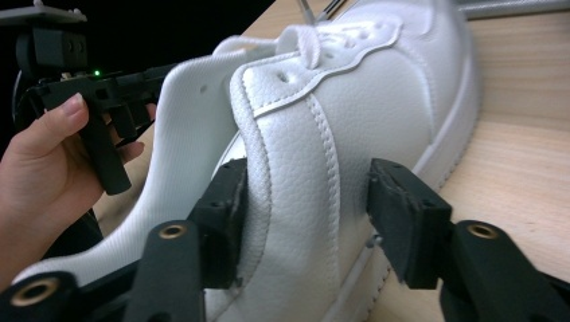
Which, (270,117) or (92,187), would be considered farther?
(92,187)

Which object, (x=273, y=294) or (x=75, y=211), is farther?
(x=75, y=211)

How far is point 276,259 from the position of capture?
7.6cm

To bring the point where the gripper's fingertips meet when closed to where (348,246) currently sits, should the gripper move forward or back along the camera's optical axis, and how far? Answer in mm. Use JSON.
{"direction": "back", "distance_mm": 21}

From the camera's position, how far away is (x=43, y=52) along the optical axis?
224mm

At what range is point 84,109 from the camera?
213mm

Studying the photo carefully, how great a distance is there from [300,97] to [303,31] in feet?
0.079

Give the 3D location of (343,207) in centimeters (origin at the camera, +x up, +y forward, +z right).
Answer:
(-1.5, 9.2, 1.9)

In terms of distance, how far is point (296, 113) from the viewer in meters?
0.093

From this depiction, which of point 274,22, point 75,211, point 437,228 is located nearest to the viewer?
point 437,228

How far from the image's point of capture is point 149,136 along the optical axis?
388mm

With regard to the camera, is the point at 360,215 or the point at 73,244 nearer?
the point at 360,215

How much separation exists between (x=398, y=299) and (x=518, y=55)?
0.535ft

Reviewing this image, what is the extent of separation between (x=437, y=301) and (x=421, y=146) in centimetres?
6.5

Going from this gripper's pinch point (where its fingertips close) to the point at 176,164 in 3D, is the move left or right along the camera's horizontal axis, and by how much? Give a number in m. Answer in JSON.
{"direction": "left", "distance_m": 0.052}

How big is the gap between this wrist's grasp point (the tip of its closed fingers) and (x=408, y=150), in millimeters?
46

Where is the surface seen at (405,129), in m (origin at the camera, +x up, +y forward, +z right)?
(0.013, 0.122, 0.051)

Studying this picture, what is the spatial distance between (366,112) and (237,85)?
0.163 feet

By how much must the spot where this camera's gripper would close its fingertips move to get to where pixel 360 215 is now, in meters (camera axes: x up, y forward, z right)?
(-0.011, -0.020, 0.015)

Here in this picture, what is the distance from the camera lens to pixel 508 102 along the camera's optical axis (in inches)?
6.31

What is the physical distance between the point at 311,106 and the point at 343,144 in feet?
0.056

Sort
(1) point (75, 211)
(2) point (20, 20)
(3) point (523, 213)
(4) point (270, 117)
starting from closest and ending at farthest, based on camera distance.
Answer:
(4) point (270, 117) < (3) point (523, 213) < (2) point (20, 20) < (1) point (75, 211)

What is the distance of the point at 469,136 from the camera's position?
15.6 cm

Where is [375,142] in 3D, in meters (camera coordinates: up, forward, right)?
(0.007, 0.111, 0.035)

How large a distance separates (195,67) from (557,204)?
0.161 m

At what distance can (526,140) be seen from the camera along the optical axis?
143 millimetres

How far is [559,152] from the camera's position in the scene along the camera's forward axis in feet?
0.434
